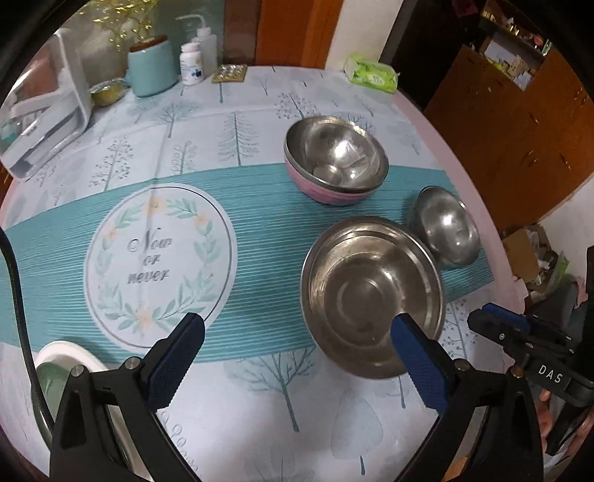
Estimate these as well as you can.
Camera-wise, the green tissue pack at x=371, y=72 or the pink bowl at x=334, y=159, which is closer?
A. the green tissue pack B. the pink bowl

B

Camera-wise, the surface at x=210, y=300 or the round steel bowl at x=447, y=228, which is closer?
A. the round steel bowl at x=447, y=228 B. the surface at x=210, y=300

B

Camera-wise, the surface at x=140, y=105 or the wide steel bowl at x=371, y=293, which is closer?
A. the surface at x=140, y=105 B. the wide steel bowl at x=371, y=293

B

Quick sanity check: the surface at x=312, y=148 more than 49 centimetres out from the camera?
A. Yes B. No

B

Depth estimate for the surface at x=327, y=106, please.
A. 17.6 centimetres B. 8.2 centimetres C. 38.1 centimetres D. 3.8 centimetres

C

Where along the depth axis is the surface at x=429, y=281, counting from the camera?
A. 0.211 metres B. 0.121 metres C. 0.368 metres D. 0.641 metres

A

